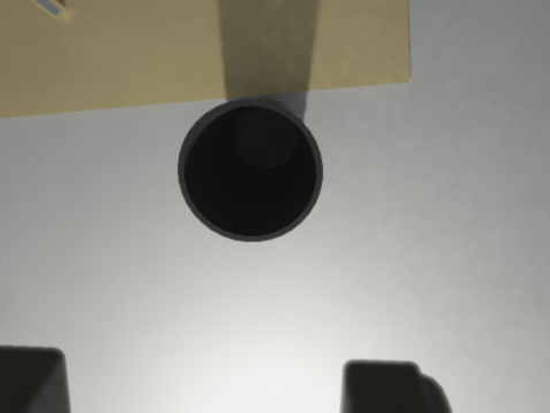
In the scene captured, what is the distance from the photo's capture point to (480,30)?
0.36 metres

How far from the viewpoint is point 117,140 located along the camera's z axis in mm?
393

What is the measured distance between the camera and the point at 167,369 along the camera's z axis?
1.434 ft

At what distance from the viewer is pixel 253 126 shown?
38.0 cm

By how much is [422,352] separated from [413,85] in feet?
0.62

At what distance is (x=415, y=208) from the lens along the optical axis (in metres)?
0.40

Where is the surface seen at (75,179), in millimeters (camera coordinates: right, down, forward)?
(-135, -18, 401)

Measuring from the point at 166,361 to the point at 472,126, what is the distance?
0.886 feet

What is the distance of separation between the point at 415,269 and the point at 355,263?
0.04 m

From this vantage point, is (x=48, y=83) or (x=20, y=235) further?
(x=20, y=235)

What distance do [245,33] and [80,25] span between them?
104mm

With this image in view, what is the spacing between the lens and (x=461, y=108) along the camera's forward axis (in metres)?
0.38

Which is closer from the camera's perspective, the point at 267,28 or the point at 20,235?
the point at 267,28

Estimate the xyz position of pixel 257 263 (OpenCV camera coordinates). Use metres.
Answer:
(-0.012, 0.039, 0.411)

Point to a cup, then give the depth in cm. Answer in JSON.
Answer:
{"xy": [250, 170], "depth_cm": 37.6}

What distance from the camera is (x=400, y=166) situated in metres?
0.39

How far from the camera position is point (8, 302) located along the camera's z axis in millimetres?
429

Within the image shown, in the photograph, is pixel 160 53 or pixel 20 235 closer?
pixel 160 53
